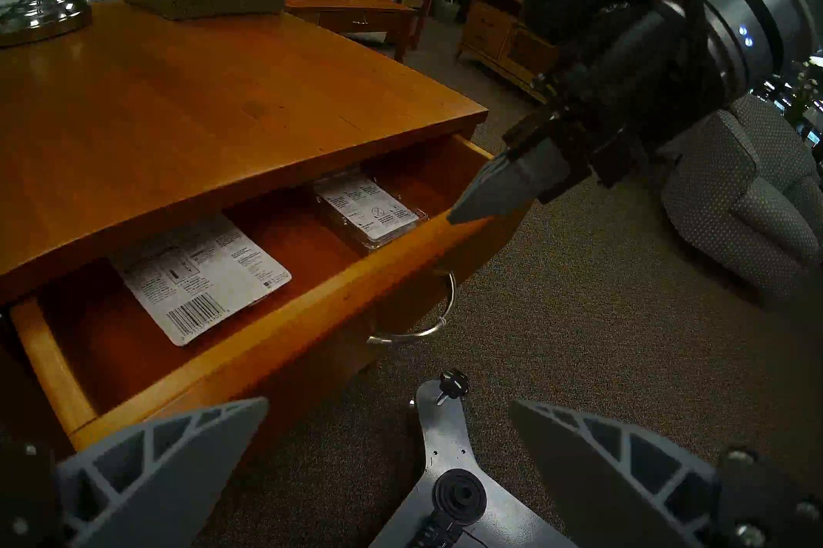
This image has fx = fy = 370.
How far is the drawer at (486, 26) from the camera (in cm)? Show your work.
Real size ≈ 34.4 cm
Edges: (476, 49), (496, 8)
Apparent size = √((496 - 476)² + (49 - 8)²) = 46 px
Distance = focal length · real size / apparent size = 370 · 34.4 / 46 = 276.7 cm
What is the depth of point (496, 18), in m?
2.641
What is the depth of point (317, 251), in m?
0.355
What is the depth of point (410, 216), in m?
0.378
